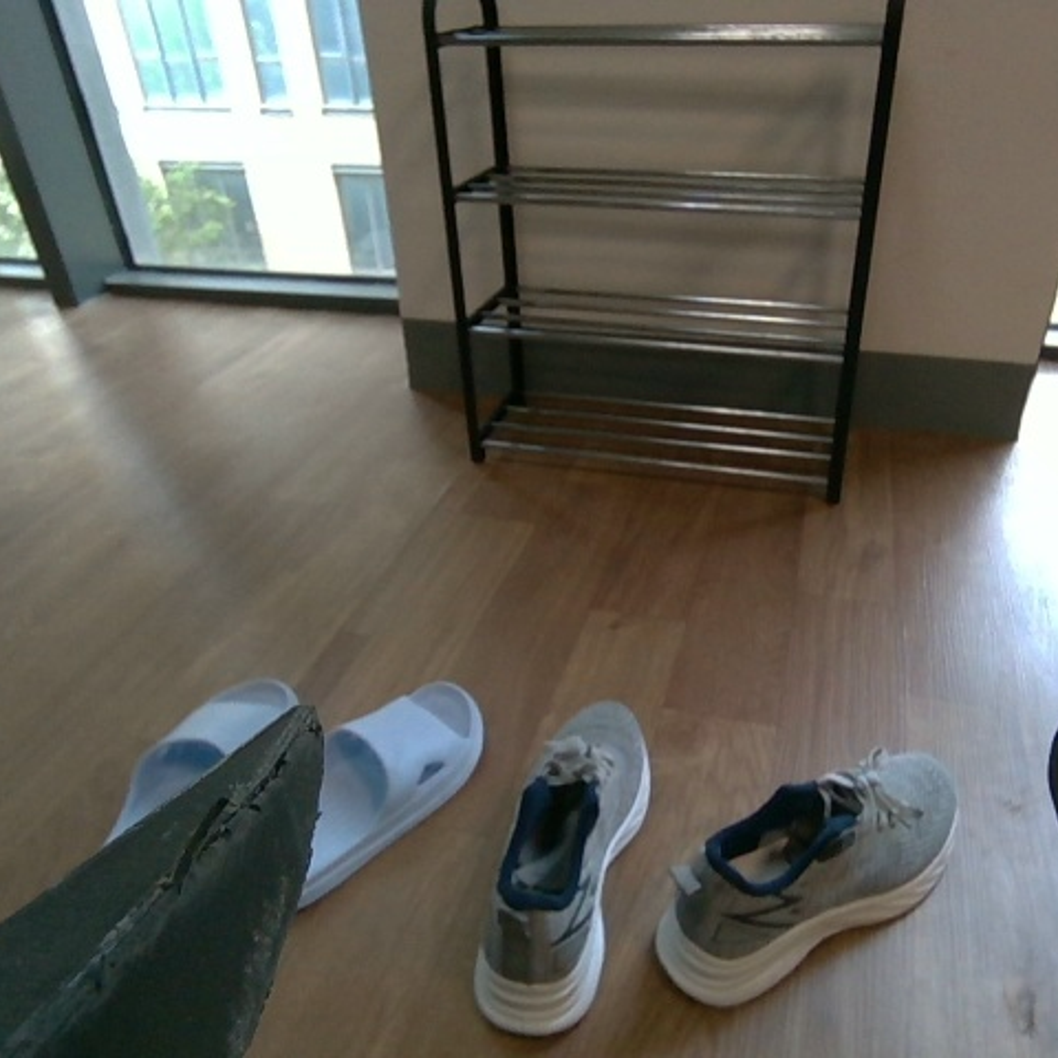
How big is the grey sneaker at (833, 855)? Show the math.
Actual span ~ 24.7 cm
Opposite edges: (659, 953), (953, 788)
Span in the image = sqrt((953 - 659)**2 + (953 - 788)**2) = 337 px
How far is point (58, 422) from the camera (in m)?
1.35
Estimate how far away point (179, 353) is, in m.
1.57
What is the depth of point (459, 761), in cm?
71.4
